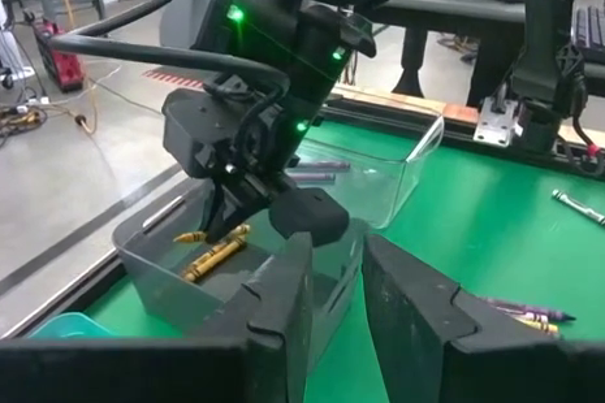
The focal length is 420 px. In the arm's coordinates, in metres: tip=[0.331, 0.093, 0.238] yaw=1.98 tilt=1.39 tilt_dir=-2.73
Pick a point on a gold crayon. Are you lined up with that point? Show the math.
Gold crayon: at (215, 260)
Where the gripper would land if it went straight down: below the picture
Gap right in the picture ≈ -0.093 m
Gap up in the picture ≈ 0.244 m
Picture right, in the arm's axes = (cos(yaw), sin(yaw)) = (cos(1.98), sin(1.98)) = (-0.398, 0.917)
Picture up, in the arm's axes = (-sin(yaw), cos(yaw)) = (-0.917, -0.398)
Move = gap right × picture right + gap up × picture up = -0.093 × (-0.398, 0.917) + 0.244 × (-0.917, -0.398) = (-0.187, -0.182) m
Goal = tip + move = (0.331, 0.093) + (-0.187, -0.182) = (0.144, -0.089) m
Distance to move = √((-0.187)² + (-0.182)²) = 0.261 m
Lined up (within 0.02 m)? 0.261 ≥ 0.02, so no
